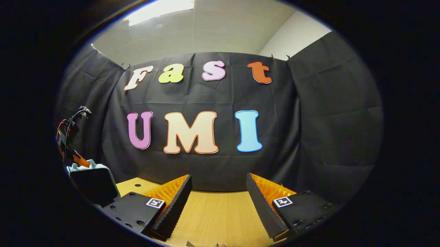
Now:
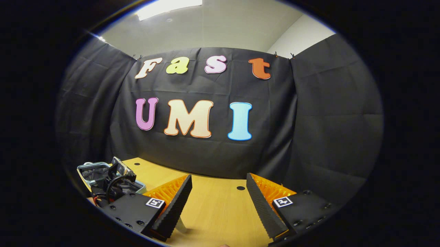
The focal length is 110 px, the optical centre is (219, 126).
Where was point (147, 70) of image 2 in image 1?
[138, 80]
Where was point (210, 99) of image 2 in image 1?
[212, 110]
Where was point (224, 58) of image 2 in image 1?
[222, 63]
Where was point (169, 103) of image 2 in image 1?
[166, 116]
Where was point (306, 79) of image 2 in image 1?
[307, 81]
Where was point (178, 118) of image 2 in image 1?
[178, 134]
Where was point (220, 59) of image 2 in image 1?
[218, 64]
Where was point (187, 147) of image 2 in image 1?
[192, 165]
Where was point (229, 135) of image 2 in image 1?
[238, 147]
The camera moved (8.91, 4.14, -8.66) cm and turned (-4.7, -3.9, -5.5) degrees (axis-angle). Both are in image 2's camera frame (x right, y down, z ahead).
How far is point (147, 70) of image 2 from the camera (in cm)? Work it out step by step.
In image 1: (138, 80)
Lens distortion: too large to triangulate
Estimated depth: about 83.9 cm
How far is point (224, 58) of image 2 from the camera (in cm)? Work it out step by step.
In image 1: (222, 63)
Lens distortion: too large to triangulate
Estimated depth: about 83.2 cm
